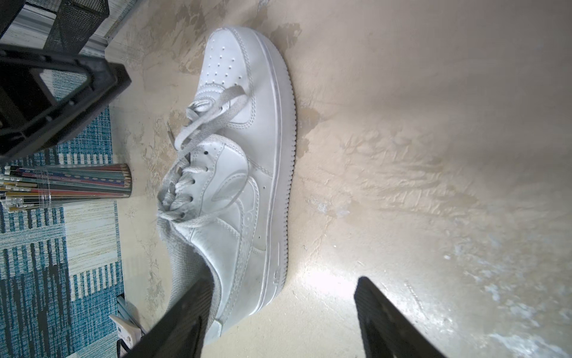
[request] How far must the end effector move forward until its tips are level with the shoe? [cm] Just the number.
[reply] 8.5
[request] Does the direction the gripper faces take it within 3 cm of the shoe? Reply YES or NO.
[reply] NO
